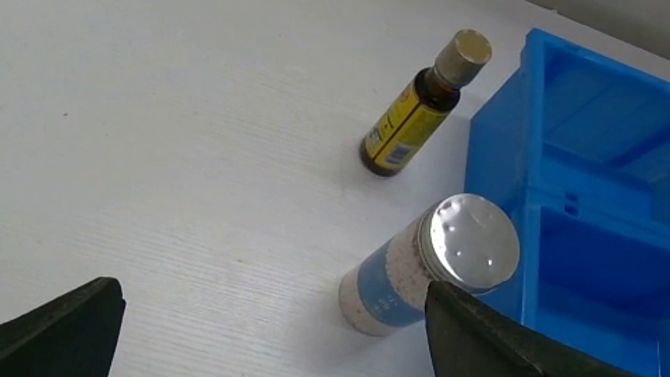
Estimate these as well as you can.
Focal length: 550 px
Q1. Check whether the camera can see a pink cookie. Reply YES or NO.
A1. NO

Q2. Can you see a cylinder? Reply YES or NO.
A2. YES

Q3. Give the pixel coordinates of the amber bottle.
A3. [413, 121]

